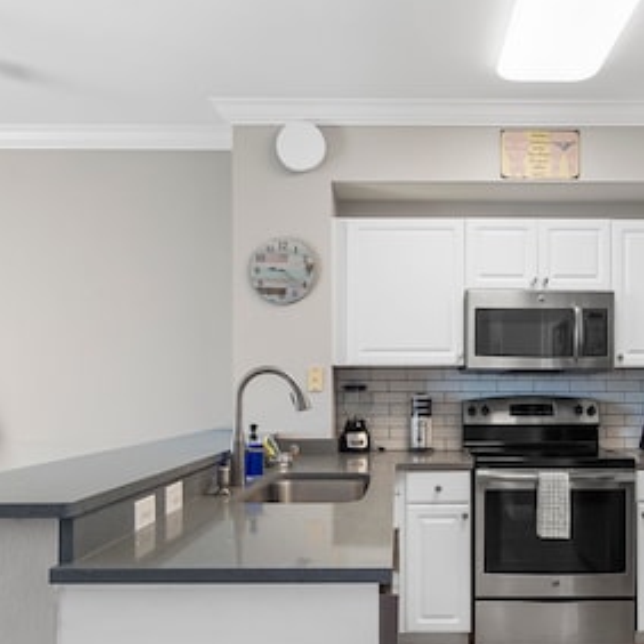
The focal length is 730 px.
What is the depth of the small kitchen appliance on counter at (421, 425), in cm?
378.5
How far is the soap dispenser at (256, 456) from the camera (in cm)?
259.9
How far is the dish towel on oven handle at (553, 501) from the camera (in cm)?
325.8
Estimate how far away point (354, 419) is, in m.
3.738
